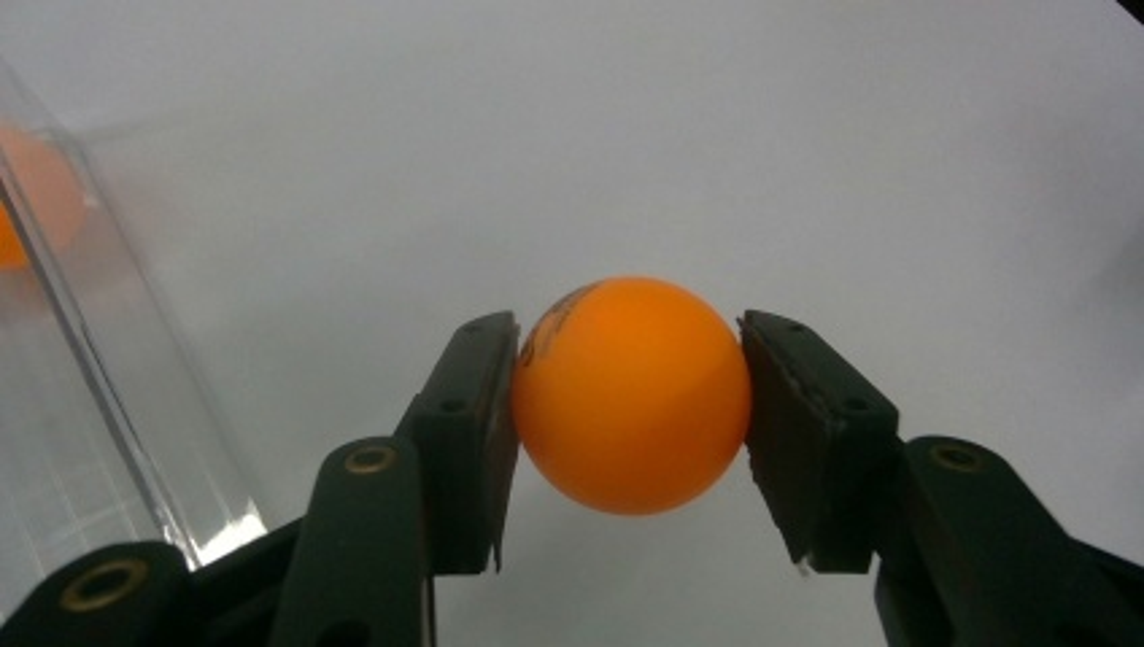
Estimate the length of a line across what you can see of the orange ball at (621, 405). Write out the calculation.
True size: about 3.4 cm
Opposite edges: (549, 478), (713, 314)
Size in pixels = sqrt((713 - 549)^2 + (478 - 314)^2) = 232 px
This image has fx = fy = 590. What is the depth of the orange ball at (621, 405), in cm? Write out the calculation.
Depth = focal length * true size / size in pixels = 590 * 3.4 / 232 = 8.6 cm
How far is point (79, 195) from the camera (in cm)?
17.7
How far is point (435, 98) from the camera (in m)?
0.236
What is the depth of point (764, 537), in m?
0.203
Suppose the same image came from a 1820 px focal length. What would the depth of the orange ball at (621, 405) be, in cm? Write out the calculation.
Depth = focal length * true size / size in pixels = 1820 * 3.4 / 232 = 26.7 cm
